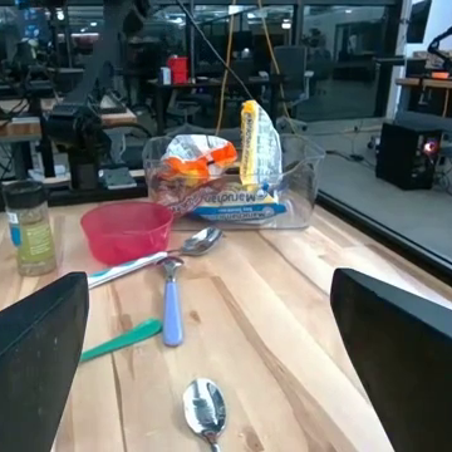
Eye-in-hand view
**Question:** If I put my fingers on the right side of the striped teal-and-white handle, from the camera's view, are they between the striped teal-and-white handle and the black-lidded spice jar?
**Answer:** No.

**Question:** Would a leftward sideways sweep of the gripper, in the camera's view, be the direction that could clip the black-lidded spice jar?
**Answer:** Yes.

